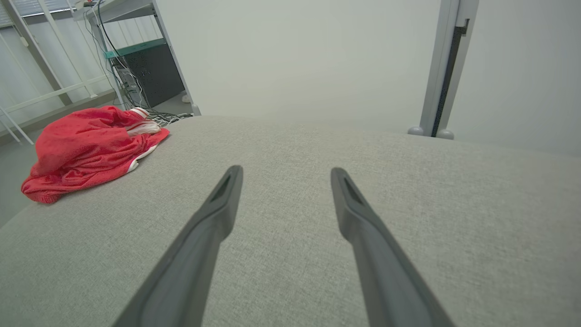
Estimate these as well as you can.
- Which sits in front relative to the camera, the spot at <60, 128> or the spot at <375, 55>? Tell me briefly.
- The spot at <60, 128> is nearer.
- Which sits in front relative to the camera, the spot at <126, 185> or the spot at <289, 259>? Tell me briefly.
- The spot at <289, 259> is nearer.
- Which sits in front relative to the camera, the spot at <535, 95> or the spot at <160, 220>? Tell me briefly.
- The spot at <160, 220> is nearer.
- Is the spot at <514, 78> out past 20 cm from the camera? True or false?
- True.
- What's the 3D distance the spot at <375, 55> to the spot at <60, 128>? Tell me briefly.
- My estimate is 66.9 cm.
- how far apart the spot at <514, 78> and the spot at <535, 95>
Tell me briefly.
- Close to 5.8 cm.
